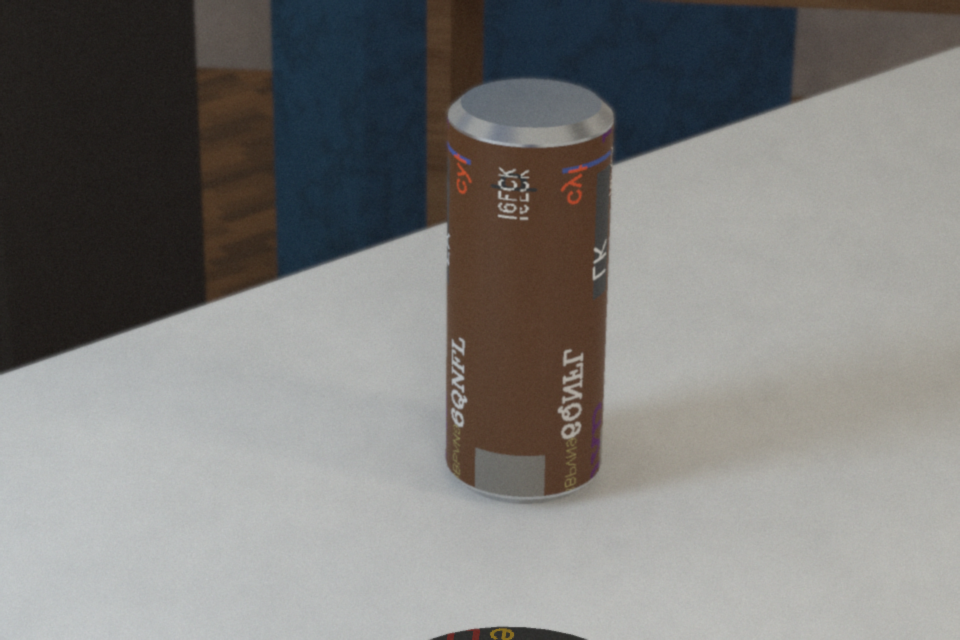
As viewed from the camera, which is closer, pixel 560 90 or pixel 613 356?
pixel 560 90

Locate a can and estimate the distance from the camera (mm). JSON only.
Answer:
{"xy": [527, 287], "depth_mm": 769}

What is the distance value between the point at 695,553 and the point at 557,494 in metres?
0.053

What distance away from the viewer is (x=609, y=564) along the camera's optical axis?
0.773m

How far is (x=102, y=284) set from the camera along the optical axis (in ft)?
7.493

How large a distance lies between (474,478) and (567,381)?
4.8cm

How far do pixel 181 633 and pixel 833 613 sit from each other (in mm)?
200

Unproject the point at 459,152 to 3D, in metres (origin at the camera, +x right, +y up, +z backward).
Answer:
(-0.006, 0.053, -0.763)

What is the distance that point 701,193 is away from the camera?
1054 mm

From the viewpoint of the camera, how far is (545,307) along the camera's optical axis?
30.41 inches

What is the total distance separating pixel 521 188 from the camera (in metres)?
0.754

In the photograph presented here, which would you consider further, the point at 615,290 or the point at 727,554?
the point at 615,290

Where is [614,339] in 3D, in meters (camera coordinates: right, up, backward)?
(0.051, -0.007, -0.922)

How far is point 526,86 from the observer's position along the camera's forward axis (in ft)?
2.571

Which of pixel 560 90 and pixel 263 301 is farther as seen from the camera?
pixel 263 301

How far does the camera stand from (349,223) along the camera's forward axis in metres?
2.469

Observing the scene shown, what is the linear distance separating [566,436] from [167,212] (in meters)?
1.554

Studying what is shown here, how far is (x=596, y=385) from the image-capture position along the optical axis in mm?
799
